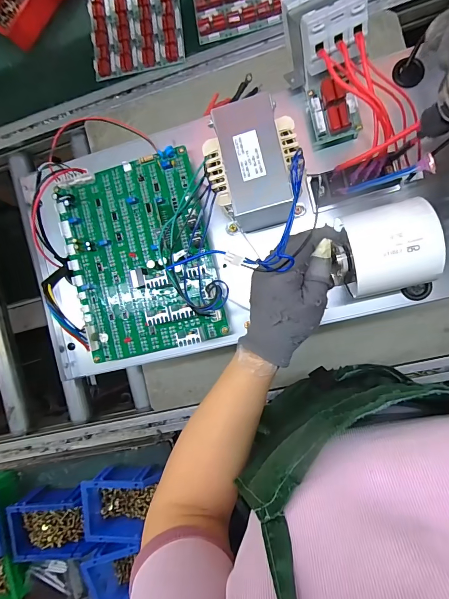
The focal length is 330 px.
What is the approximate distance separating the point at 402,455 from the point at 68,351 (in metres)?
0.36

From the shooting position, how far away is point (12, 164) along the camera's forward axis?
741mm

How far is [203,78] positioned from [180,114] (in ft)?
0.26

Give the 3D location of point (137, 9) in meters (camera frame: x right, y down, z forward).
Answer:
(-0.168, -0.560, 0.647)

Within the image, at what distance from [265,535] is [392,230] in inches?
9.62

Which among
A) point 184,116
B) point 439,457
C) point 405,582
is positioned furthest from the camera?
point 184,116

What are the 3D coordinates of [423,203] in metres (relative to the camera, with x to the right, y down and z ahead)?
(0.168, -0.081, 0.282)

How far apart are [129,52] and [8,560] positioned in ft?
3.16

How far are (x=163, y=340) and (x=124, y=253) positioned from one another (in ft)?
0.35

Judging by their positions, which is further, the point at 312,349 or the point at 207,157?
the point at 312,349

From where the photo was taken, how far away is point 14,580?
597mm

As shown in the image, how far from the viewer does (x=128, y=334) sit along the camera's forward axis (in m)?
0.38

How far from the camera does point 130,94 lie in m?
0.66

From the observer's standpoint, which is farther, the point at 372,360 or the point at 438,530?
the point at 372,360

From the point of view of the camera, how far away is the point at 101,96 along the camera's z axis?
67.4 centimetres

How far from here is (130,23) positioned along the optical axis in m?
0.65

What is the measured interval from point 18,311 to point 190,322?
66.0 centimetres

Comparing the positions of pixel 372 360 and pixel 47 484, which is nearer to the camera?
pixel 372 360

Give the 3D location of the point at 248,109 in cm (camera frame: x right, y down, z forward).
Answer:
(2.1, -16.3, 28.7)

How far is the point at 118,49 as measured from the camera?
2.119ft

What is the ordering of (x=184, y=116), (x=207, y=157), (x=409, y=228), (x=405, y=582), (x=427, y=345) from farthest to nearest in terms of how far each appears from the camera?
(x=184, y=116), (x=427, y=345), (x=207, y=157), (x=409, y=228), (x=405, y=582)

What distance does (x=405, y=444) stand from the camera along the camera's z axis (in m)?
0.22

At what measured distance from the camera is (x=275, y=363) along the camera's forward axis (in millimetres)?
318
